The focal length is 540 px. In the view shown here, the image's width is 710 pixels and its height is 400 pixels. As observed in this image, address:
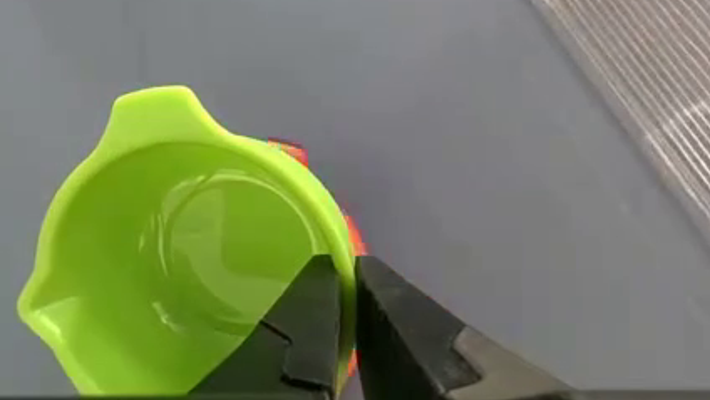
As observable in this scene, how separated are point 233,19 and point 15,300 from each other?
0.149 meters

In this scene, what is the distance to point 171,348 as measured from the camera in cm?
12.7

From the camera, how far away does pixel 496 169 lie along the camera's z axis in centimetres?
20.2

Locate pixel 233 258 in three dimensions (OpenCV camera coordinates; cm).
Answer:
(-2.9, 1.4, 13.1)

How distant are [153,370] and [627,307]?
0.150 metres

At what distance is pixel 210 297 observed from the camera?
0.132 meters

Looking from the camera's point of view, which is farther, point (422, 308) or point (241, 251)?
point (241, 251)

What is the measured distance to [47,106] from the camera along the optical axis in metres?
0.234

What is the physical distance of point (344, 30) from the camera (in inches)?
8.75

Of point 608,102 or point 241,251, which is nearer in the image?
point 241,251

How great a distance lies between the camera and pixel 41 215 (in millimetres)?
223

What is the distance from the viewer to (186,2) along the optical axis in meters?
0.236

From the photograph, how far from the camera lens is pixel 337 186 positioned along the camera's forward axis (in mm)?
209

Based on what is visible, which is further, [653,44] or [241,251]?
[653,44]

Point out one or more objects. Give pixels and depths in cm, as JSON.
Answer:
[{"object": "green measuring cup", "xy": [174, 236], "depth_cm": 12.9}]

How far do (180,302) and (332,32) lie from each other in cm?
13.5

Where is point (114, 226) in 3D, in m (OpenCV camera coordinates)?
(-0.054, 0.006, 0.120)

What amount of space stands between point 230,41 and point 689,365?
0.203 meters
